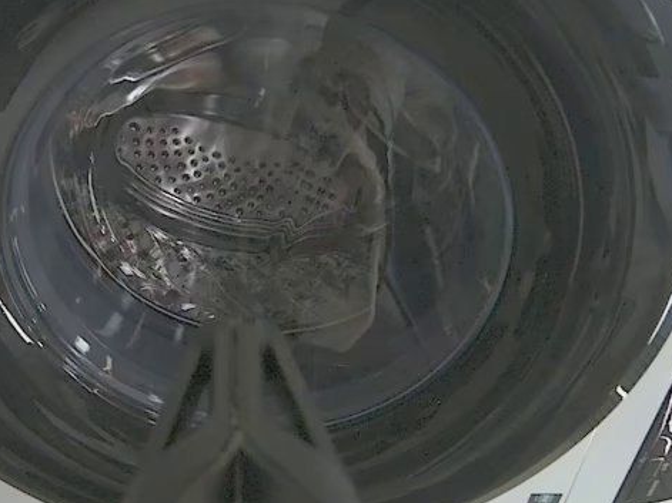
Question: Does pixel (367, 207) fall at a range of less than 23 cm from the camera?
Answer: no

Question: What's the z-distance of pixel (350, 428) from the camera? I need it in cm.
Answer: Depth: 49.1 cm.

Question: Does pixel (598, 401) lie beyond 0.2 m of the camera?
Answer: yes

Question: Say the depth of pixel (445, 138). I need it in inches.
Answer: Depth: 15.2 in.

